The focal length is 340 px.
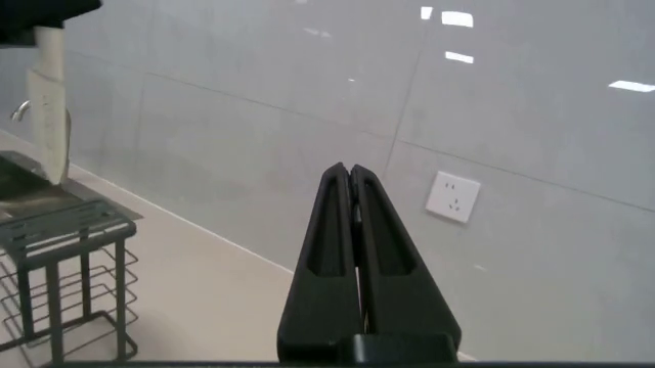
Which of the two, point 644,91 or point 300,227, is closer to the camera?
point 644,91

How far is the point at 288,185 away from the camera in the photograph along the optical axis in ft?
2.770

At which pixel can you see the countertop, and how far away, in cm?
[205, 296], 59.8 cm

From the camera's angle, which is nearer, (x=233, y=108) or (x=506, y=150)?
(x=506, y=150)

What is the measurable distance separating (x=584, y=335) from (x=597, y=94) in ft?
1.453

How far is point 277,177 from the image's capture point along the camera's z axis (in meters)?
0.854

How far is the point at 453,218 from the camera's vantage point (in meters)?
0.684

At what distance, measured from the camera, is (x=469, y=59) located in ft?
2.034

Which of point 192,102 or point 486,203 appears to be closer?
point 486,203

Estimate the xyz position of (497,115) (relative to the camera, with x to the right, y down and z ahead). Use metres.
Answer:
(0.321, -0.126, 0.618)

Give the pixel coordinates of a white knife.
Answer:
(53, 122)

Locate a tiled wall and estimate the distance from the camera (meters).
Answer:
(256, 92), 0.835 meters

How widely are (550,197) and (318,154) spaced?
1.559ft

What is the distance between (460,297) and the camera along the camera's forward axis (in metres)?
0.707

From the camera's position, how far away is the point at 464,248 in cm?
68.6

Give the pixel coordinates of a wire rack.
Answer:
(61, 230)

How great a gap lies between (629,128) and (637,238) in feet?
0.619

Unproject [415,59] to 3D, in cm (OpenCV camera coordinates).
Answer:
(17.9, -24.5, 66.2)

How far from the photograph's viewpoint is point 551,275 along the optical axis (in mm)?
627

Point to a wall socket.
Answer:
(453, 196)

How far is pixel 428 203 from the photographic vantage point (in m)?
0.702

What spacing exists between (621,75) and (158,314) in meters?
0.842
